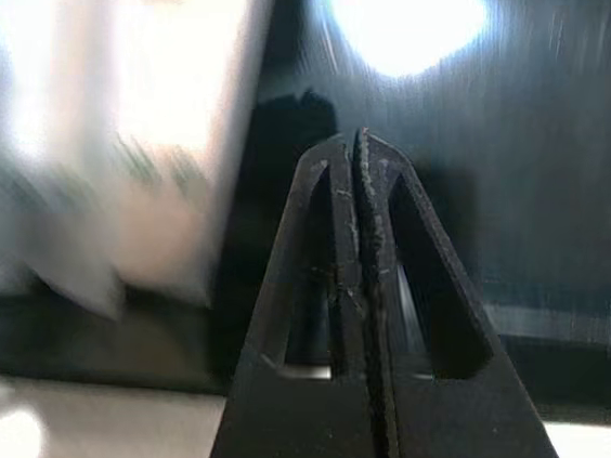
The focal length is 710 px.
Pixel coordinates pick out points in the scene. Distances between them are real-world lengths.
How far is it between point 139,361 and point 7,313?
3.4cm

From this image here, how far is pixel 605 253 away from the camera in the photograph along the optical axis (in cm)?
18.6

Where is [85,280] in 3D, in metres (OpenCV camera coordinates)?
(-0.054, 0.012, 0.170)

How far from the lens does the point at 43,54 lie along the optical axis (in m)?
0.158

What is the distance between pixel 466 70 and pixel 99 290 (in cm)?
10.6

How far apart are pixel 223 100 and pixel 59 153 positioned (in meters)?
0.041

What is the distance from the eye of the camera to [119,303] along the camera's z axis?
17.5 cm

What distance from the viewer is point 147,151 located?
0.169 m

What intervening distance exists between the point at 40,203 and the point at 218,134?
4.5 cm

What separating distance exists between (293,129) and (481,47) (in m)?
0.051

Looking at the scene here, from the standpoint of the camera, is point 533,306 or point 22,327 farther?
point 533,306

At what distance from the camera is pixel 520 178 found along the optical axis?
0.592ft

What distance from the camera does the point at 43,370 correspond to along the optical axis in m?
0.149

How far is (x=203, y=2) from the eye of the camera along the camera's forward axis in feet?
0.530

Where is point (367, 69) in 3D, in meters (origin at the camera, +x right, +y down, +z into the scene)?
(0.015, -0.040, 0.173)

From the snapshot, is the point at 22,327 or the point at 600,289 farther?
the point at 600,289

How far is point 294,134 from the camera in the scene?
0.579 feet

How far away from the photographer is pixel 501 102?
0.575 ft

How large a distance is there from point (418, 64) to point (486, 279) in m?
0.060

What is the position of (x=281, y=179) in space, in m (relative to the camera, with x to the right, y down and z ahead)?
(-0.006, -0.013, 0.179)
